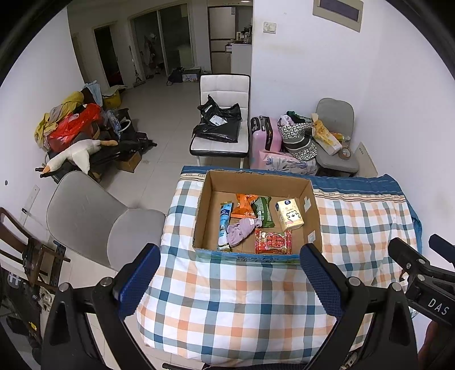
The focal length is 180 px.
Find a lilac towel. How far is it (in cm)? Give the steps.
Location: (237, 231)
Opposite edges: (227, 239), (253, 218)
Span in pixels = sqrt((253 - 227)**2 + (239 - 218)**2) = 33 px
True span ~ 9.2 cm
Depth = focal length * true span / span in pixels = 180 * 9.2 / 33 = 50.2 cm
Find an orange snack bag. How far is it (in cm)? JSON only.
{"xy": [244, 210], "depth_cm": 51.0}
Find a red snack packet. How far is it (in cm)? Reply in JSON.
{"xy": [267, 242], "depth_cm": 46.6}
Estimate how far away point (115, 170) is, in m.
1.641
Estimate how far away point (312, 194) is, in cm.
47.8
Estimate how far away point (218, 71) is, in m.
3.166
